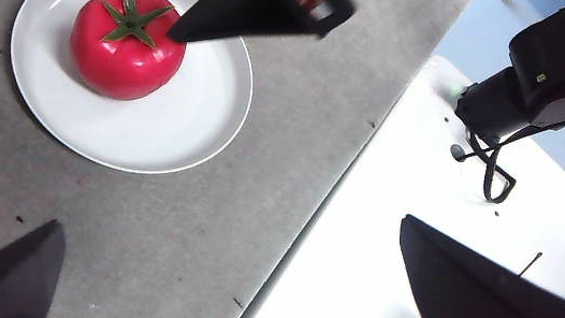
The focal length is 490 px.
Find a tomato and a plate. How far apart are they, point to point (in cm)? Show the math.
Tomato: pixel (126, 58), depth ≈ 33.1 cm
Plate: pixel (172, 129), depth ≈ 38.1 cm
Offset in the image plane ≈ 5.6 cm
Depth offset = 38.1 - 33.1 = 5.0 cm
Straight-line distance = √(offset in the image plane² + depth offset²) = √(5.6² + 5.0²) = 7.5 cm
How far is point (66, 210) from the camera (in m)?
0.33
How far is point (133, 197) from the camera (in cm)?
35.0
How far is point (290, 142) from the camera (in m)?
0.43
